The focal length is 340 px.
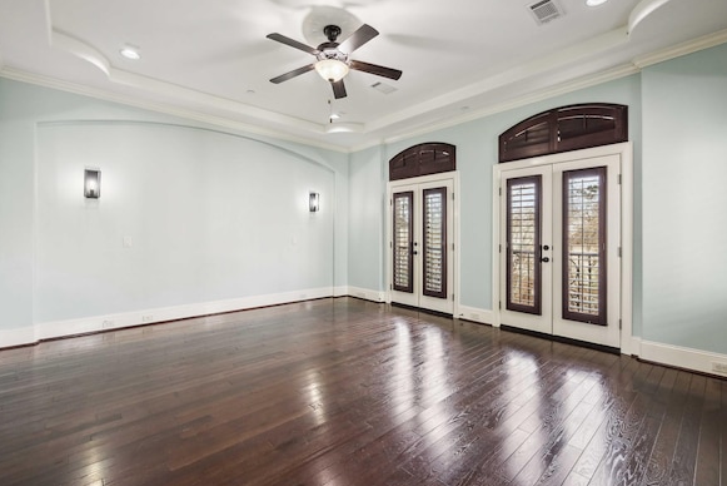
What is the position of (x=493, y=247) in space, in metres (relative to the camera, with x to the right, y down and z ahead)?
(1.94, 0.06, 5.15)

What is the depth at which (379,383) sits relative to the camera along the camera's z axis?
10.3ft

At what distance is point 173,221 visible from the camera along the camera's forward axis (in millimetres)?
5194

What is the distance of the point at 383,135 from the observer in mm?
6621

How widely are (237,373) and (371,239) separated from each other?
13.8ft

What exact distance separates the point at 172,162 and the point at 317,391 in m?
4.25

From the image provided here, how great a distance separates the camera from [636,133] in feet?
12.9

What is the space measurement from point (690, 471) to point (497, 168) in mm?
3889

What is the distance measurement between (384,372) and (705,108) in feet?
13.5

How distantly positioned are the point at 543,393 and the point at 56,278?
570 cm

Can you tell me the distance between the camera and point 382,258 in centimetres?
688

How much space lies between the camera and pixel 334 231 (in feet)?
24.3

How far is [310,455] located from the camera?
210cm

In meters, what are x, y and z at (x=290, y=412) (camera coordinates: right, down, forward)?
(-0.56, 1.30, 2.61)

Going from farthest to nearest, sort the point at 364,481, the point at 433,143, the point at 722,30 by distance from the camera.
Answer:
the point at 433,143 → the point at 722,30 → the point at 364,481

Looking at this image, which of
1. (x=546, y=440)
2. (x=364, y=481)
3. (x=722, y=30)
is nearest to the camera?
(x=364, y=481)

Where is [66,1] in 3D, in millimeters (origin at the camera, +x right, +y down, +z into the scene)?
(-2629, -2134, 2898)

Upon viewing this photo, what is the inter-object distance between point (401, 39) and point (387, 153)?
3272 mm

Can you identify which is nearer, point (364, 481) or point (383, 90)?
point (364, 481)

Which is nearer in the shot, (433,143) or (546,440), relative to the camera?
(546,440)

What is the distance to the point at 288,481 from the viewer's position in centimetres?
188

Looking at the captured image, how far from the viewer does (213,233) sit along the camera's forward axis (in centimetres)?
562
